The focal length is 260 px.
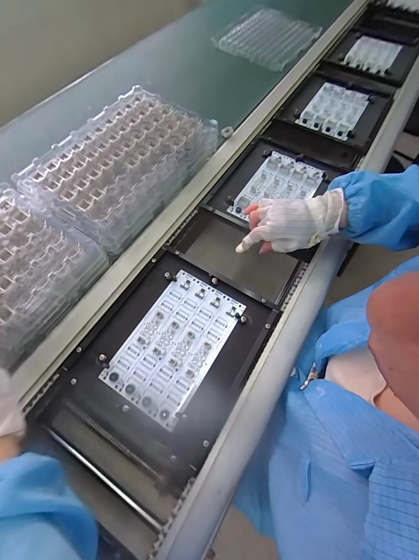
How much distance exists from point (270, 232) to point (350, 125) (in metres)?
0.461

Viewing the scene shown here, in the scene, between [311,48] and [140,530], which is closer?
[140,530]

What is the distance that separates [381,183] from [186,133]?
0.361 metres

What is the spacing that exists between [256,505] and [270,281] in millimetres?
434

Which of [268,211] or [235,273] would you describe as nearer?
[268,211]

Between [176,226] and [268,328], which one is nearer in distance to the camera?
[268,328]

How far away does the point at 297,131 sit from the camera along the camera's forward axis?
0.680m

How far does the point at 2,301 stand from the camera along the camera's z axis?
36.1 cm

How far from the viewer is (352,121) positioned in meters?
0.662

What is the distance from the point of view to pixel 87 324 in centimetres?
42.0

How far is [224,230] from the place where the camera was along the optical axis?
0.594 m

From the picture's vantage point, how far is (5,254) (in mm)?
389

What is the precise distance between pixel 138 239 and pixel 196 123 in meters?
0.268

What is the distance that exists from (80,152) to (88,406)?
446mm

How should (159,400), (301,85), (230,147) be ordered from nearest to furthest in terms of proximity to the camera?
1. (159,400)
2. (230,147)
3. (301,85)

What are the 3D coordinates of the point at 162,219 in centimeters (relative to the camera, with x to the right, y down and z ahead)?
(-9.1, -11.6, 49.7)

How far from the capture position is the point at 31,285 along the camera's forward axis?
37.9cm

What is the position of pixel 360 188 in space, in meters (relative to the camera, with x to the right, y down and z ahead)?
(0.218, -0.132, 0.374)

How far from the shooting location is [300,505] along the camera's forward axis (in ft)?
0.772

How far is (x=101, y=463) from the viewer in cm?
42.0

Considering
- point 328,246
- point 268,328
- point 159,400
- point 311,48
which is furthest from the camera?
point 311,48

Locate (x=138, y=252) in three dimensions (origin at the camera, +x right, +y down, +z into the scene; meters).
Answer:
(-0.127, -0.049, 0.462)

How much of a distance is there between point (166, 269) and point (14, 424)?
0.932 feet
